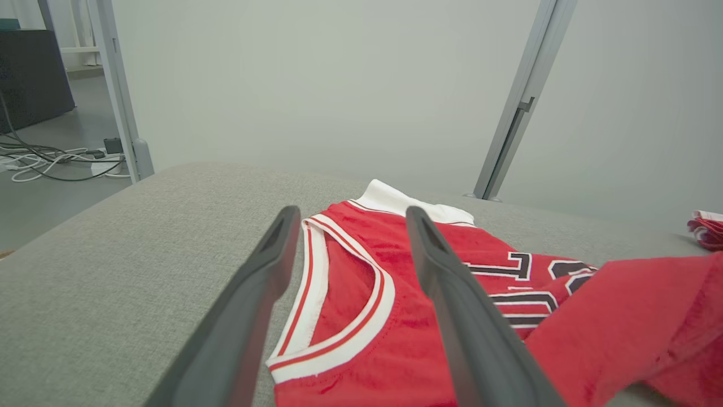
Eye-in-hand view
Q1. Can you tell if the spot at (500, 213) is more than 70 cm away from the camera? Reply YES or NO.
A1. NO

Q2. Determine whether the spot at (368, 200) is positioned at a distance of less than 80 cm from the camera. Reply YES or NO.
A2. YES

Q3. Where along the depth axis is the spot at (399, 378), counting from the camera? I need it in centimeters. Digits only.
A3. 17.1

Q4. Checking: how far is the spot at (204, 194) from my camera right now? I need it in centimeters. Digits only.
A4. 36.0

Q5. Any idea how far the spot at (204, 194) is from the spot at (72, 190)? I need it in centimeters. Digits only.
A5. 105.5

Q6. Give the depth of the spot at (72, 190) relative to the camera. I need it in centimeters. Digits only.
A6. 97.7

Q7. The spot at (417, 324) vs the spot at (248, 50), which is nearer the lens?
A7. spot at (417, 324)

